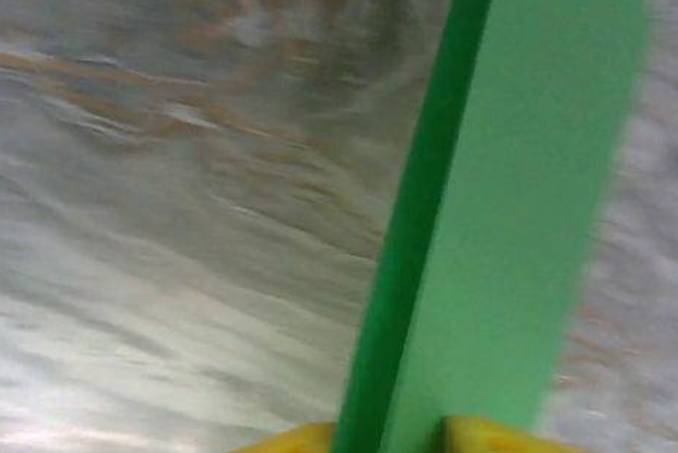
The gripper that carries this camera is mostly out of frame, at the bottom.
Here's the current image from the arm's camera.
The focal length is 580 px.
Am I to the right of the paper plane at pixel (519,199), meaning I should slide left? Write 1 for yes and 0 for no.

0

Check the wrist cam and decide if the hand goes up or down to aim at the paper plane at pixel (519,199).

Up.

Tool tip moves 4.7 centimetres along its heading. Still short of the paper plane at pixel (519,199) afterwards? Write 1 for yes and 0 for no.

0

